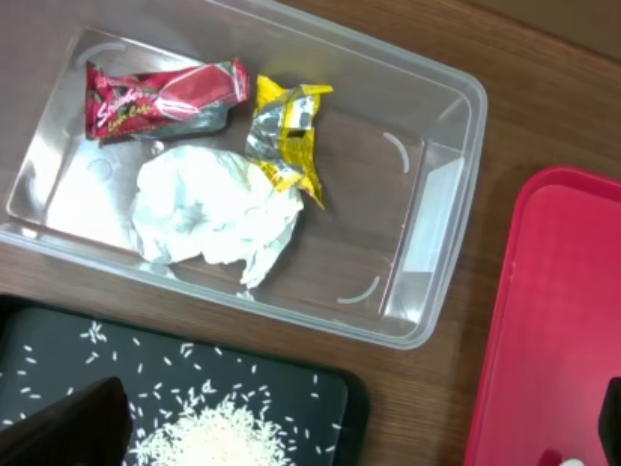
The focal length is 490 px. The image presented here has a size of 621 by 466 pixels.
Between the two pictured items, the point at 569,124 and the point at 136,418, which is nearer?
the point at 136,418

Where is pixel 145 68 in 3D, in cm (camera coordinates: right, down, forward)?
(-12.9, -13.0, 40.2)

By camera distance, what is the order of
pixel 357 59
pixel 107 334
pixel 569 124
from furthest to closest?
pixel 569 124, pixel 107 334, pixel 357 59

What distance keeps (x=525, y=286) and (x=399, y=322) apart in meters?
0.116

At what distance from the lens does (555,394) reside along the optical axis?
38.7cm

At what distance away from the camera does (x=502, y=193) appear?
408 millimetres

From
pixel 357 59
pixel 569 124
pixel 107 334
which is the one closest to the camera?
pixel 357 59

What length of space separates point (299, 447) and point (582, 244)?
11.50 inches

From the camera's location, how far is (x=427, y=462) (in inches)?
14.78

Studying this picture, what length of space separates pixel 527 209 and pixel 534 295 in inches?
2.93

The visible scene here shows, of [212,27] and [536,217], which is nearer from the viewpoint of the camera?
[212,27]

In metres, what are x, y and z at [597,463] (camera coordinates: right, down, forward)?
(0.241, 0.194, 0.382)

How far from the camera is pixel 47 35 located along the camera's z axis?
1.268 ft

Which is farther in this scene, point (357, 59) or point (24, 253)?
point (24, 253)

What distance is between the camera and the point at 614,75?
0.430m

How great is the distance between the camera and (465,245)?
1.311 feet

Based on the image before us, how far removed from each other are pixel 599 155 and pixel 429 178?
0.174 metres

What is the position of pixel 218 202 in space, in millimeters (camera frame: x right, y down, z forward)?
(-64, -22, 360)

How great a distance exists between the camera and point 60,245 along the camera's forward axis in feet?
1.252

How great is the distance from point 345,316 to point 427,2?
28.7 centimetres

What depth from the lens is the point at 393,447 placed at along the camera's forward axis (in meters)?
0.376

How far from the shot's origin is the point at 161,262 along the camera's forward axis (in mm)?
375

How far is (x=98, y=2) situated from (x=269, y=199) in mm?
188
